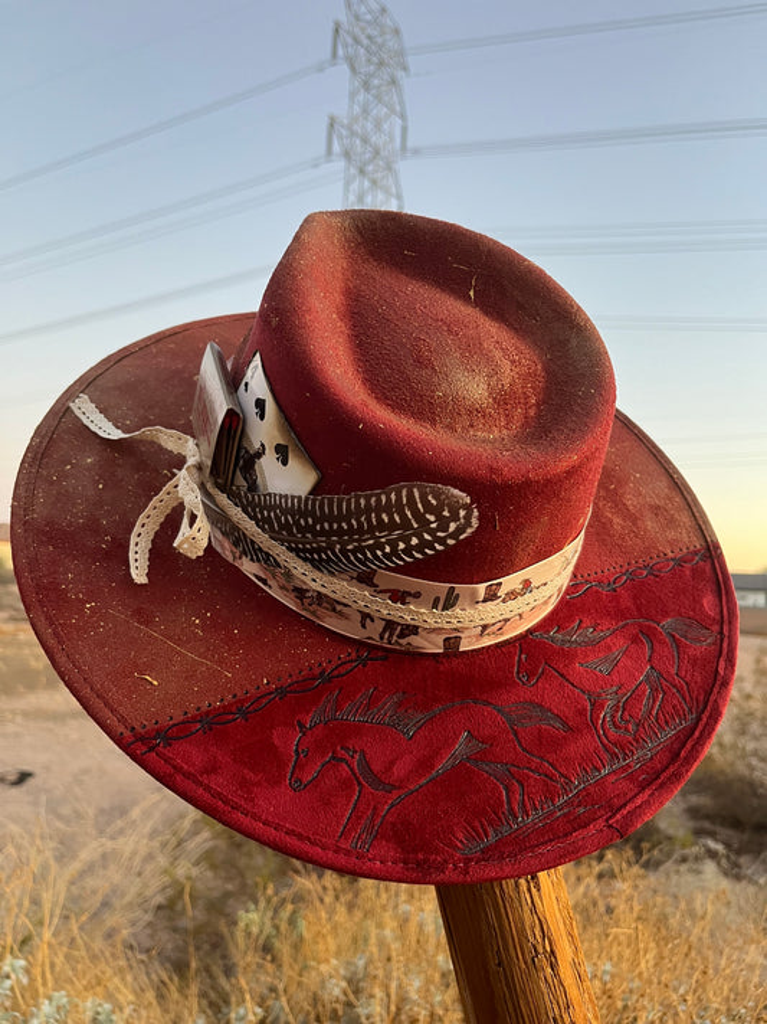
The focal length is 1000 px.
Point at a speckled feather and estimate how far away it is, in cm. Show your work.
Pixel: (364, 524)
Endpoints: (258, 524), (474, 524)
Apparent span = 474 − 258 = 216 px
Actual span ≈ 10.1 cm
Distance from the camera = focal length × actual span ÷ apparent span = 1000 × 10.1 ÷ 216 = 46.8 cm
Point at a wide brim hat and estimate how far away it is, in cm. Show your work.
Pixel: (340, 667)
Endpoints: (52, 414), (720, 719)
Apparent span = √((720 − 52)² + (719 − 414)²) = 734 px
Actual span ≈ 37.7 cm
Distance from the camera = focal length × actual span ÷ apparent span = 1000 × 37.7 ÷ 734 = 51.4 cm
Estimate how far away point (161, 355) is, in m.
0.665
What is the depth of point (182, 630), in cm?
51.2
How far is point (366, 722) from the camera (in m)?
0.503
